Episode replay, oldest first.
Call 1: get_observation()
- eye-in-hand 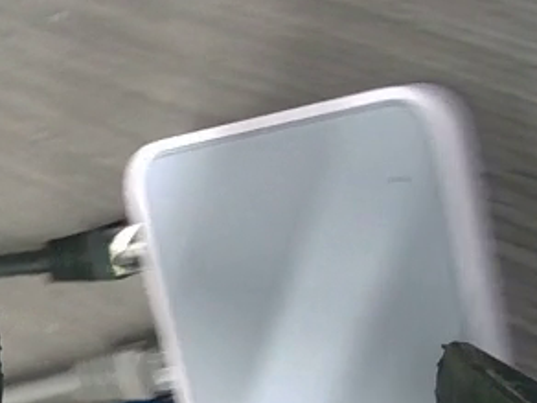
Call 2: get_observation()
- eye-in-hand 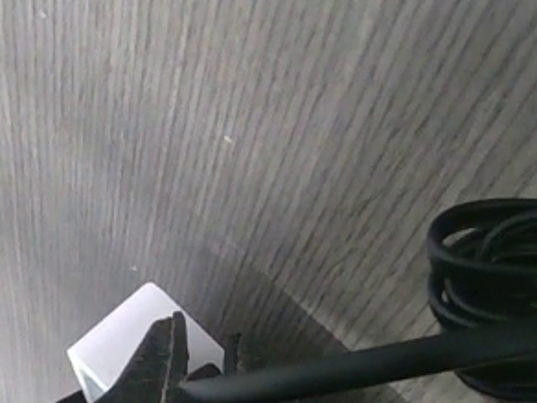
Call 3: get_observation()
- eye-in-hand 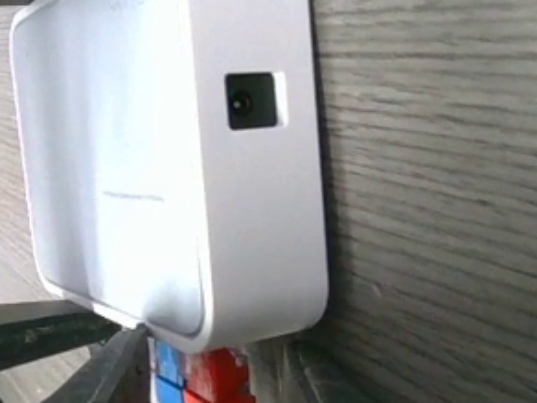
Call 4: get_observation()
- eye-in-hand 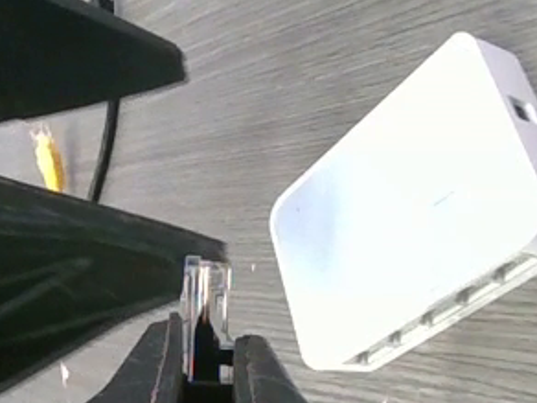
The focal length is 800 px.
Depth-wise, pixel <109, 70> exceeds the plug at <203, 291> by 0.122 m.
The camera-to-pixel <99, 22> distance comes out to 0.254 m.
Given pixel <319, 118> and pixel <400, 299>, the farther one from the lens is pixel <319, 118>.
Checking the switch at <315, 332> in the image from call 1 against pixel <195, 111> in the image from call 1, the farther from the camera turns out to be pixel <195, 111> in the image from call 1.
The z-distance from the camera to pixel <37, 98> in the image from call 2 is 0.192 m.
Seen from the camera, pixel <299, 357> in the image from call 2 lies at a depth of 0.178 m.
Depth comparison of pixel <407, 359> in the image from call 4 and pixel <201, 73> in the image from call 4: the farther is pixel <201, 73> in the image from call 4.
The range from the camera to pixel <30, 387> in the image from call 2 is 0.349 m.
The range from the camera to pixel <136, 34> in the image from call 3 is 0.131 m.
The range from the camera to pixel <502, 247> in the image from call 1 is 0.170 m.
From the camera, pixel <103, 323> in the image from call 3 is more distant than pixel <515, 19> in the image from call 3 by 0.076 m.
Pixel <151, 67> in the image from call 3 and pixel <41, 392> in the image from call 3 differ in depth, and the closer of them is pixel <151, 67> in the image from call 3.
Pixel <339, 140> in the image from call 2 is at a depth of 0.129 m.
